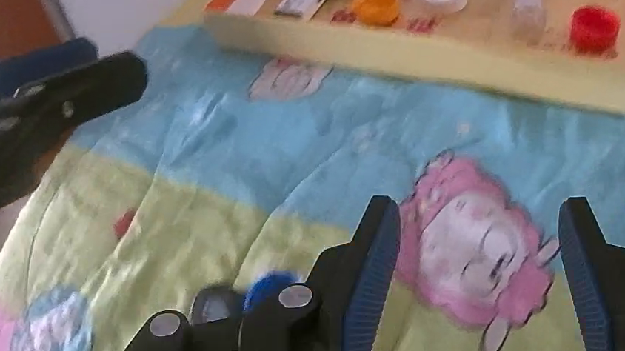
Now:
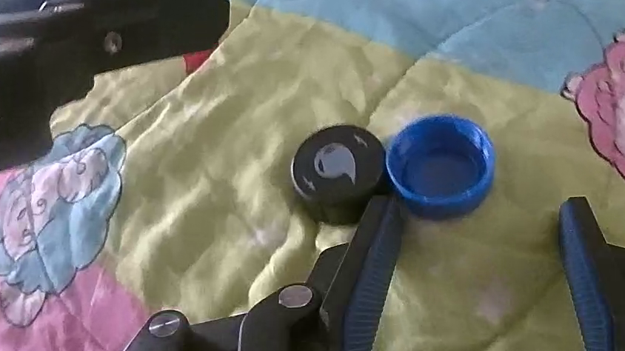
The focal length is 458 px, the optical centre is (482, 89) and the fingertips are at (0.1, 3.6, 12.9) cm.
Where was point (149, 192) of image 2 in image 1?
[111, 336]
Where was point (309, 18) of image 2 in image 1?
[193, 186]
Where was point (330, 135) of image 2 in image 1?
[212, 292]
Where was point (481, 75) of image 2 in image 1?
[315, 224]
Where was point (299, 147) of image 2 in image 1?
[194, 300]
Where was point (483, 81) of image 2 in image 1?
[315, 229]
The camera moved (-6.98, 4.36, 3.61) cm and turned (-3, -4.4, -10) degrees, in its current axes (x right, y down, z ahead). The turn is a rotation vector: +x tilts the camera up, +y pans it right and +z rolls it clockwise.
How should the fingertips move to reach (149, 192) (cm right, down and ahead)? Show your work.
In image 1: (111, 336)
Lens distortion: too large to triangulate
Depth by eye: about 12.2 cm
Right of the camera: about -11.3 cm
Down from the camera: about 3.5 cm
From the fingertips = (right, down, depth) - fingertips = (-11.3, 3.5, 12.2) - (0.1, 3.6, 12.9) = (-11.4, -0.1, -0.7) cm
Between the fingers? no
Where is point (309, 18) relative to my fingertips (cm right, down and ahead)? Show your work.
In image 1: (193, 186)
Lens distortion: too large to triangulate
Depth by eye: about 18.1 cm
Right of the camera: about -7.3 cm
Down from the camera: about -3.0 cm
From the fingertips = (right, down, depth) - fingertips = (-7.3, -3.0, 18.1) - (0.1, 3.6, 12.9) = (-7.4, -6.6, 5.2) cm
Between the fingers? no
